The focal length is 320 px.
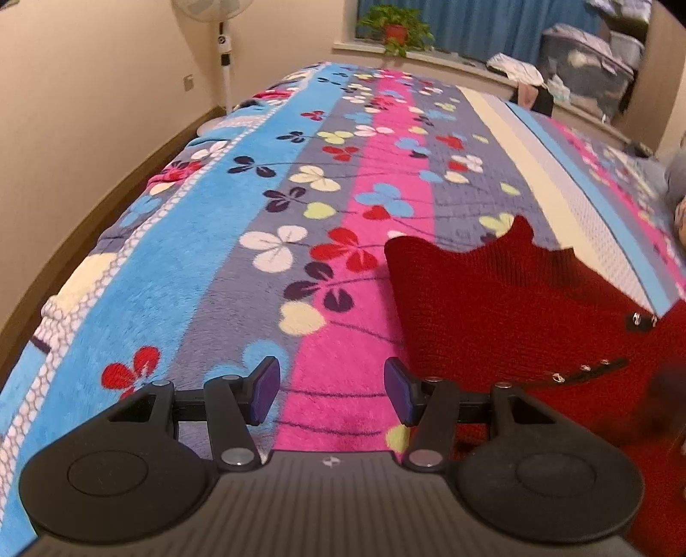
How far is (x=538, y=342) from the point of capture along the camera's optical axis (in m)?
0.240

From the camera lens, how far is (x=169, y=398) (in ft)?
0.264

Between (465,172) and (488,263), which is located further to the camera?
(465,172)

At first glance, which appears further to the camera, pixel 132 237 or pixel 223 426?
pixel 132 237

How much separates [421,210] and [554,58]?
2201mm

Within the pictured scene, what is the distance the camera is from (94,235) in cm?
105.0

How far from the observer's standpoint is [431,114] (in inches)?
28.03

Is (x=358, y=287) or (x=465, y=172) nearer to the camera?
(x=358, y=287)

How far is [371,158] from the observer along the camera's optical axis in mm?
491

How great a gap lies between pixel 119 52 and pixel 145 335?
4.675ft

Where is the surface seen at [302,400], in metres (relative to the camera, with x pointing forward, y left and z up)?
(0.224, 0.023, -0.084)

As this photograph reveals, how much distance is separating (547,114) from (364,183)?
174.7 cm

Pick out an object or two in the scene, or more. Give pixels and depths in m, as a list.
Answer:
- red knit sweater [506,309]: 0.262 m
- floral blanket [240,239]: 0.334 m

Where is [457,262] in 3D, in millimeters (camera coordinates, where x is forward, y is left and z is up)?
(282, -115, 22)

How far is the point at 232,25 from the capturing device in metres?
1.252

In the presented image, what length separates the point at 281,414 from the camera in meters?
0.215

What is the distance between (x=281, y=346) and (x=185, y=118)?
1771 mm

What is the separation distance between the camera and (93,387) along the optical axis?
0.200m
